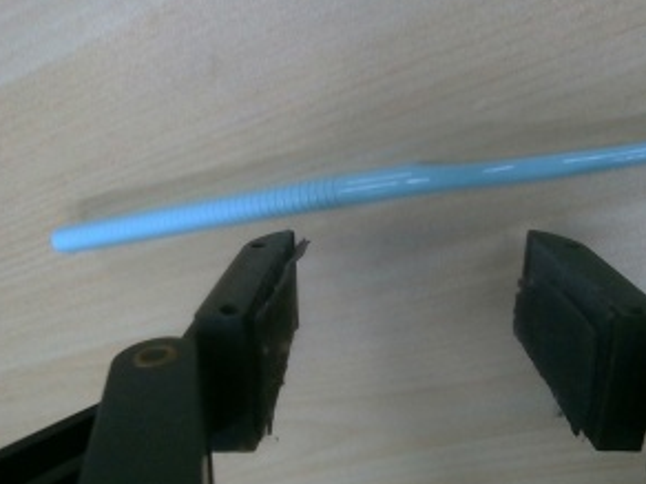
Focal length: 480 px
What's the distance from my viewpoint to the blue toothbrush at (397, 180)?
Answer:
Around 113 mm.
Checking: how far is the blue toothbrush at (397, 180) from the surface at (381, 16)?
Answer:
The distance is about 36 mm.
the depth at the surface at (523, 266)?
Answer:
115 mm, roughly.
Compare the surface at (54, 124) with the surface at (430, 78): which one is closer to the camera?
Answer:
The surface at (430, 78), I think.
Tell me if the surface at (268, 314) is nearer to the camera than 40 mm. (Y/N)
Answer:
N
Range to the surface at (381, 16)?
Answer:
103 mm.
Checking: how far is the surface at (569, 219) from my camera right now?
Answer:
Looks like 108 mm.
